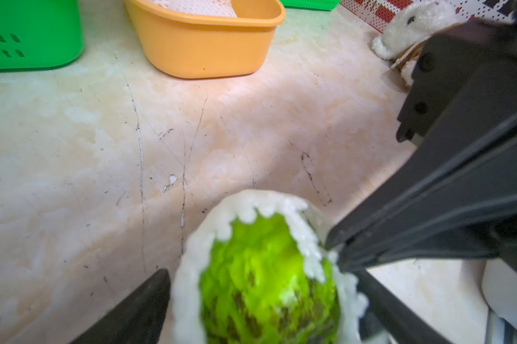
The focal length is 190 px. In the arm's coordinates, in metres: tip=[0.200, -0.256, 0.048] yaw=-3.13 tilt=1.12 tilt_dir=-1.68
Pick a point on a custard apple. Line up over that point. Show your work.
Custard apple: pixel (267, 282)
Where the gripper would land: (259, 279)
Gap right in the image ≈ -0.006 m (as if seen from straight overhead; perspective puts the point's pixel right of the landing spot)
Gap up in the image ≈ -0.007 m
Image right, in the arm's axes = (cos(yaw), sin(yaw)) = (cos(-3.13), sin(-3.13)) = (-1.000, -0.012)
Image up, in the arm's axes = (-sin(yaw), cos(yaw)) = (0.012, -1.000)
Move = gap right × image right + gap up × image up = -0.006 × (-1.000, -0.012) + (-0.007) × (0.012, -1.000) = (0.006, 0.007) m
Target = tip + move = (0.200, -0.256) + (0.006, 0.007) = (0.206, -0.249) m
Length of the move = √(0.006² + 0.007²) = 0.009 m
Lined up already (within 0.02 m)? 0.009 < 0.02, so yes
